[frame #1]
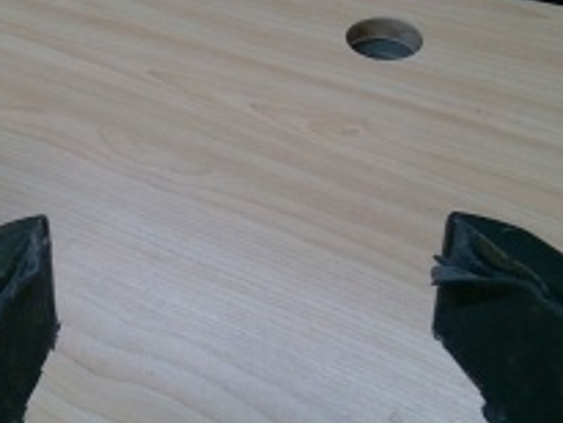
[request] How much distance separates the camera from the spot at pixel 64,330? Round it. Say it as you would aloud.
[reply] twenty-six centimetres
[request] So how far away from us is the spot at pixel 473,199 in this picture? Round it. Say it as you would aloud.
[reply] thirty-two centimetres
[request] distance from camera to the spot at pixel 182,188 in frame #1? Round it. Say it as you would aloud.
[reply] thirty-two centimetres
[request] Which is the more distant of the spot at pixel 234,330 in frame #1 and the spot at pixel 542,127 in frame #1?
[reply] the spot at pixel 542,127 in frame #1
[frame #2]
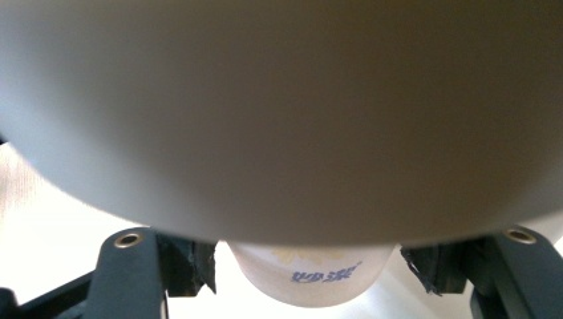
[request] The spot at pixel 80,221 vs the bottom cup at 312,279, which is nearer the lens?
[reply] the bottom cup at 312,279
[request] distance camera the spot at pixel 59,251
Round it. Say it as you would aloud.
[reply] twenty-two centimetres
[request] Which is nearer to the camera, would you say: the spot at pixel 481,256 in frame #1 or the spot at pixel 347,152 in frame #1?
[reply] the spot at pixel 481,256 in frame #1
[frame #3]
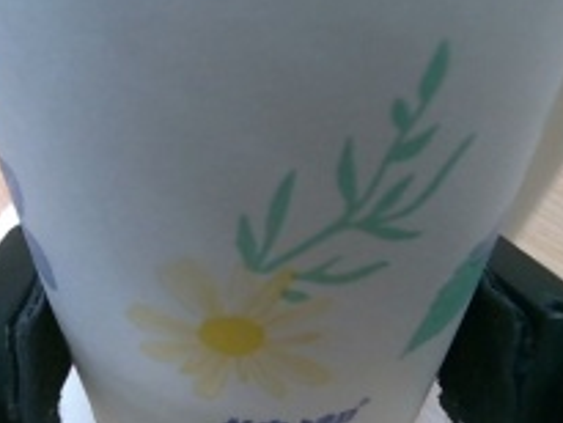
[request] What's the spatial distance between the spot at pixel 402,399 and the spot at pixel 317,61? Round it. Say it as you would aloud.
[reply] five centimetres
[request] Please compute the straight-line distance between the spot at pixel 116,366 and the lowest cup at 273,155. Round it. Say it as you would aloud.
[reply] three centimetres
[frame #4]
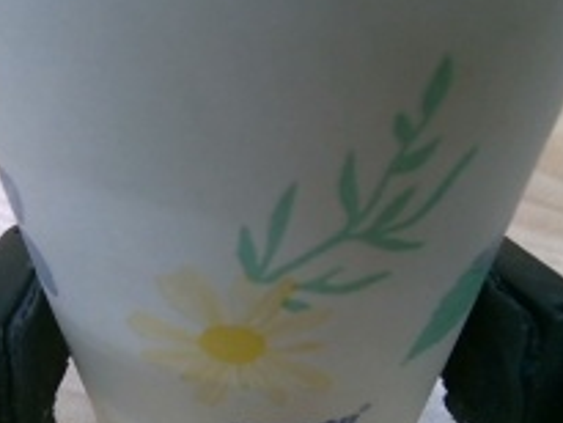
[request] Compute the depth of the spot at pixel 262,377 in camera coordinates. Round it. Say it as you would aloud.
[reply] six centimetres
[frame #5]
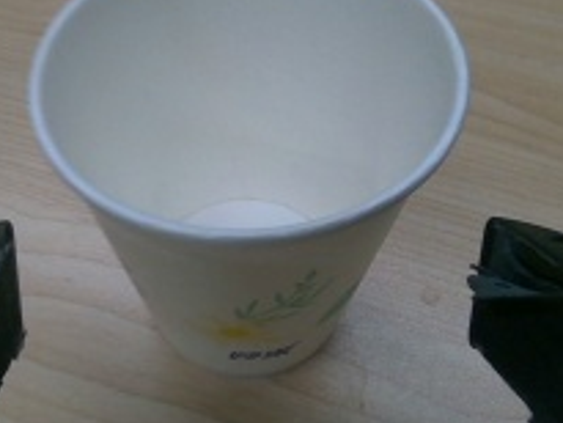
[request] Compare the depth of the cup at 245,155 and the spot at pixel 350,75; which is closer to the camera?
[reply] the spot at pixel 350,75
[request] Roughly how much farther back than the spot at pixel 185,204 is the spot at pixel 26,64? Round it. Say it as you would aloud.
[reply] five centimetres
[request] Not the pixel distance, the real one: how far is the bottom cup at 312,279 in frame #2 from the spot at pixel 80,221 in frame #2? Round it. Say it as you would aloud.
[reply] twenty-five centimetres
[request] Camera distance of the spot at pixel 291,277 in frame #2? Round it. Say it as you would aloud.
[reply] seven centimetres
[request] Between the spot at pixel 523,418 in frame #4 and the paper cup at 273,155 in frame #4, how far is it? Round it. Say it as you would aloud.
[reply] five centimetres
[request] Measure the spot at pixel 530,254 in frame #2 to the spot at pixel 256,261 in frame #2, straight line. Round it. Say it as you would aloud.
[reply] six centimetres
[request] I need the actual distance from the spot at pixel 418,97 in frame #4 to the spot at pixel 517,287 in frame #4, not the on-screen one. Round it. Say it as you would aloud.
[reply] four centimetres
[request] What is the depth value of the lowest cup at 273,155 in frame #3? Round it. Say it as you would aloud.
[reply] four centimetres
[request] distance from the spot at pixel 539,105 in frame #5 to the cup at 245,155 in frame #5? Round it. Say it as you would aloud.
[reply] eleven centimetres
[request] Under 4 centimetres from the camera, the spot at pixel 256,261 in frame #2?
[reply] no
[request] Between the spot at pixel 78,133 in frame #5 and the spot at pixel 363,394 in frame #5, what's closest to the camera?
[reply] the spot at pixel 78,133 in frame #5
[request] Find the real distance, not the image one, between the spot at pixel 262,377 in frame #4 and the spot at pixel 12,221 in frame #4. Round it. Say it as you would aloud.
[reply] eleven centimetres
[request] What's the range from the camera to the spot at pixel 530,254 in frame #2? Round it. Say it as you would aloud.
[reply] six centimetres
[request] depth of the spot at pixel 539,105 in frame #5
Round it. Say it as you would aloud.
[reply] twenty-one centimetres
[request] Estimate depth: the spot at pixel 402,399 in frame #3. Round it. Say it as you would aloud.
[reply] seven centimetres
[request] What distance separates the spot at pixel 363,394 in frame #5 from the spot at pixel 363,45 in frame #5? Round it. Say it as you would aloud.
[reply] eight centimetres
